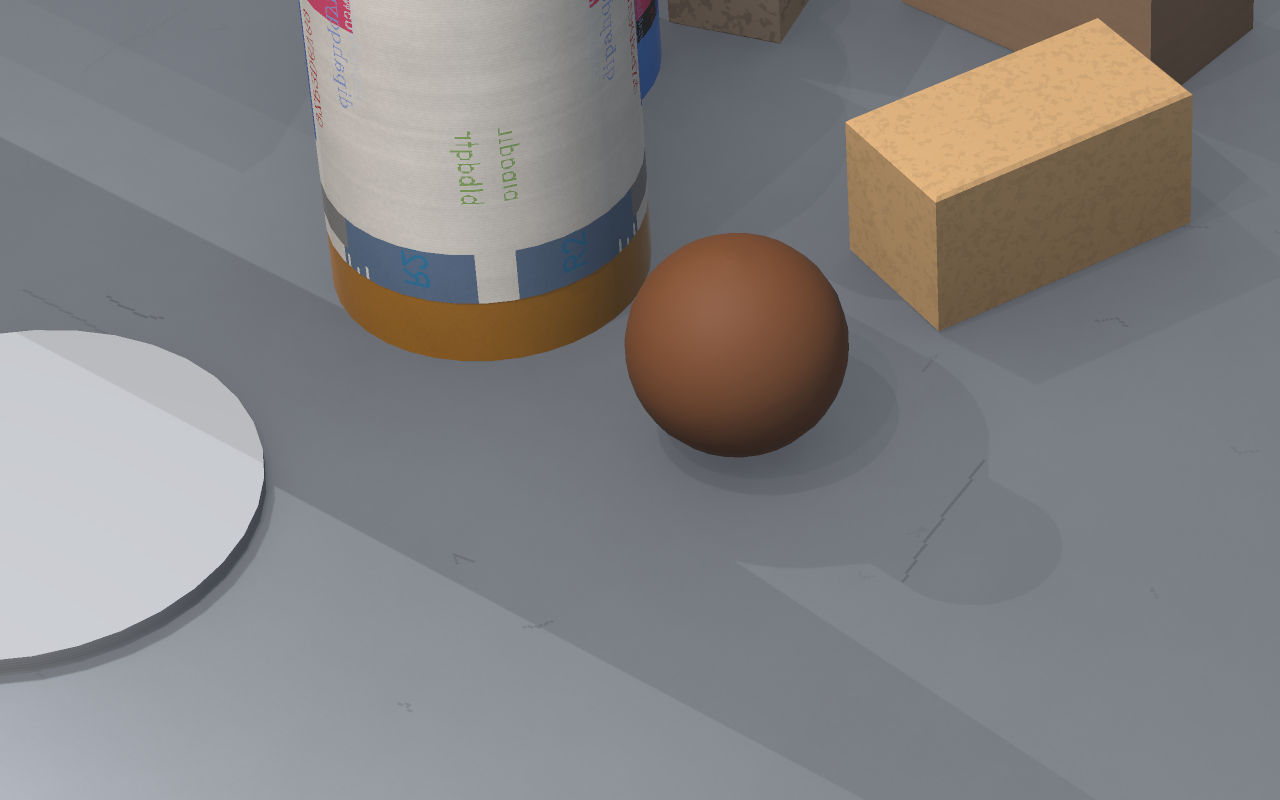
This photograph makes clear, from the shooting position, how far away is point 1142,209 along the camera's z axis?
1.01 m

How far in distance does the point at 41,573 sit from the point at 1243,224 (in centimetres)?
26.0

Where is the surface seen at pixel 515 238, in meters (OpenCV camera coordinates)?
(-0.025, -0.032, 0.982)

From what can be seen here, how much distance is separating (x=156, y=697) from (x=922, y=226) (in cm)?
18.3

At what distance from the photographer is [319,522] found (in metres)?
0.96

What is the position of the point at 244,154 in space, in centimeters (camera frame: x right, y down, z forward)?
(-8.5, -5.3, 106.0)

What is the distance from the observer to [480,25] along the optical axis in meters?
0.95

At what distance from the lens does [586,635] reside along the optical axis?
93.5 centimetres

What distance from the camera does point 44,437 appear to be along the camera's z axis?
3.228 ft

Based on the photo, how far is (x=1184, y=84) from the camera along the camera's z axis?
1.06m

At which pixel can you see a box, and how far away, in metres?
(1019, 172), 0.986 metres

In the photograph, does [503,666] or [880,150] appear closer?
[503,666]

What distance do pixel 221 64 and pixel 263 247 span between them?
0.224 feet

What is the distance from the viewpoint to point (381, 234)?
38.90 inches

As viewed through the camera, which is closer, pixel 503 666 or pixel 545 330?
pixel 503 666

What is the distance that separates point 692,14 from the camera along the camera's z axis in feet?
3.56

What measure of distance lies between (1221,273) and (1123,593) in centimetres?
10.0
